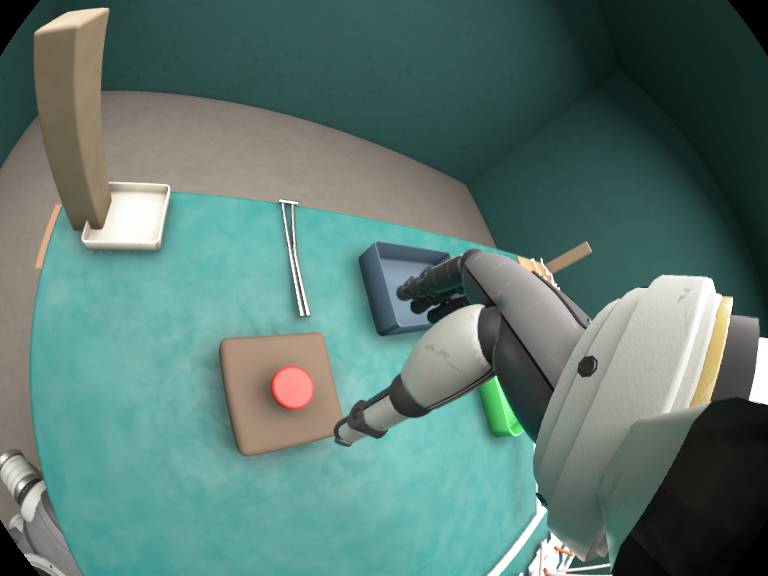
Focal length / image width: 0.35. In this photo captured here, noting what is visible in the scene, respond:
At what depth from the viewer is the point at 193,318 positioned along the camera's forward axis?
0.29 metres

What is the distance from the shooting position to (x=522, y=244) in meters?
2.68

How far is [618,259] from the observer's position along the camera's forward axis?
73.02 inches

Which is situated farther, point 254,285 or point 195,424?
point 254,285

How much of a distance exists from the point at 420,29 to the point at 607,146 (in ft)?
6.91

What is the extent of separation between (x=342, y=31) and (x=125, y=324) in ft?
6.52

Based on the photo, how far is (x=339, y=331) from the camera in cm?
42.2

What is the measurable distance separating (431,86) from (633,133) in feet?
6.89

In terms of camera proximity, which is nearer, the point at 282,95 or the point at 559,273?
the point at 282,95

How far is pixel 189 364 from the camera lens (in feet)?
0.87

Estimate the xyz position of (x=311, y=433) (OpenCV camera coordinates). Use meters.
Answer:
(-0.085, 0.171, 0.279)

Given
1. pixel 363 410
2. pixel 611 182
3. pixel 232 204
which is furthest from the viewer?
pixel 611 182

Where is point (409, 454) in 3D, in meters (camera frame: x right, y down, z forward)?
(0.043, 0.280, 0.394)

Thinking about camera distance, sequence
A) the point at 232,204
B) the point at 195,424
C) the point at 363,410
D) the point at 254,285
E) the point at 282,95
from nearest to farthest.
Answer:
1. the point at 363,410
2. the point at 195,424
3. the point at 254,285
4. the point at 232,204
5. the point at 282,95

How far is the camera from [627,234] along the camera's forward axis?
176.6cm

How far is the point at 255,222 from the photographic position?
0.41 meters

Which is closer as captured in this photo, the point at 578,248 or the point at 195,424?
the point at 195,424

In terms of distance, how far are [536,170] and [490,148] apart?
58.2 centimetres

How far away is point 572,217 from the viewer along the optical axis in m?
2.21

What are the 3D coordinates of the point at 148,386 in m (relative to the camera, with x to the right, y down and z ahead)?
(-0.280, 0.117, 0.220)

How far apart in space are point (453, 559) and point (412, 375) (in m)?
0.57

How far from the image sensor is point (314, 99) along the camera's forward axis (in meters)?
1.68

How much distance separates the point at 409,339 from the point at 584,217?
264.5 centimetres
